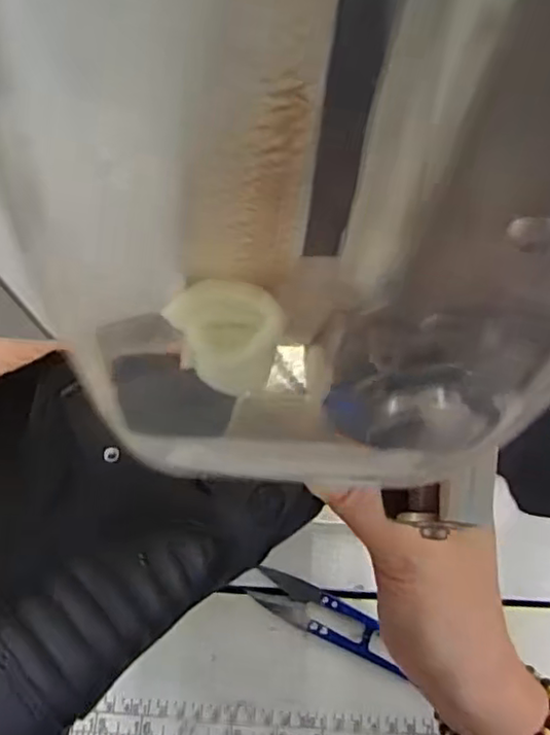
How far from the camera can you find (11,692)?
18.3cm

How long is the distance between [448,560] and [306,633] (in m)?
0.18

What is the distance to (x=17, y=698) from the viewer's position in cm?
18.4

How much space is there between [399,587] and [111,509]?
0.344ft

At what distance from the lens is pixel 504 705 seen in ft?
0.83

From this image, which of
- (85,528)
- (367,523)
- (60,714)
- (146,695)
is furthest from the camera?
(146,695)

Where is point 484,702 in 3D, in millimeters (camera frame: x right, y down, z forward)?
(77, 124, 246)

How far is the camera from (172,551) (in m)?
0.22

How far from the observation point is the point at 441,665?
9.38 inches

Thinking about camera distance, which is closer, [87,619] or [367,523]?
[87,619]

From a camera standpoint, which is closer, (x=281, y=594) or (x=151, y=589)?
(x=151, y=589)

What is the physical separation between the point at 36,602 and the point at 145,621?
0.04 meters

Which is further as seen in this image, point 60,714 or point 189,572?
point 189,572

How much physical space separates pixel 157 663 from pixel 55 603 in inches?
8.56

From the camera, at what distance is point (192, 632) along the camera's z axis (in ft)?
1.30

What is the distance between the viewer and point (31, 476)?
22.3cm

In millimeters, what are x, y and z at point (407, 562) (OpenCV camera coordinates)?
(46, 68, 234)

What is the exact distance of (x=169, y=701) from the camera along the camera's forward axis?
383 millimetres

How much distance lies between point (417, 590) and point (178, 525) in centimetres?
8.7

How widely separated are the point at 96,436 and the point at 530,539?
1.021 feet

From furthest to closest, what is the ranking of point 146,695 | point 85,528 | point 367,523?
point 146,695, point 367,523, point 85,528

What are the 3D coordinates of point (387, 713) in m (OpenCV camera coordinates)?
(0.065, 0.201, 0.385)

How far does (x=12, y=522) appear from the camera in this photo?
0.21 metres
